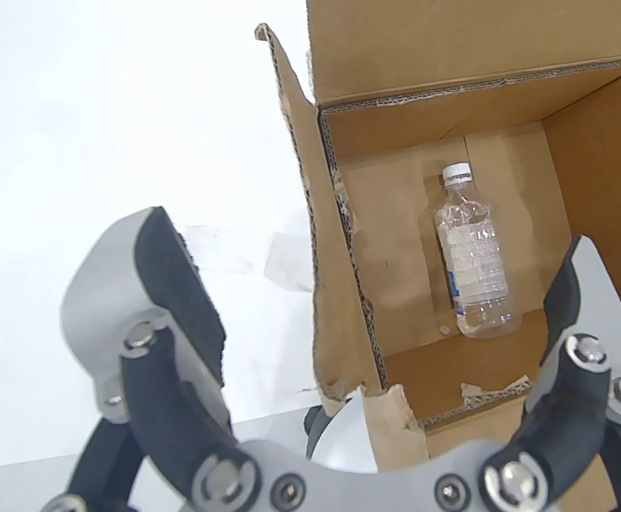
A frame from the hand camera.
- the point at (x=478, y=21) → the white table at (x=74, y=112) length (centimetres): 39
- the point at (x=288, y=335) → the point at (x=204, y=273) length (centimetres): 11
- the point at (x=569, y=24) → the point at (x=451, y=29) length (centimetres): 10
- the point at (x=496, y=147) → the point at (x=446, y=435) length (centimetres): 33
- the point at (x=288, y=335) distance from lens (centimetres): 42
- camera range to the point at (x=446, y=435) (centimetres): 26
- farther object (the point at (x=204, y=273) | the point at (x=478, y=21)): point at (x=204, y=273)
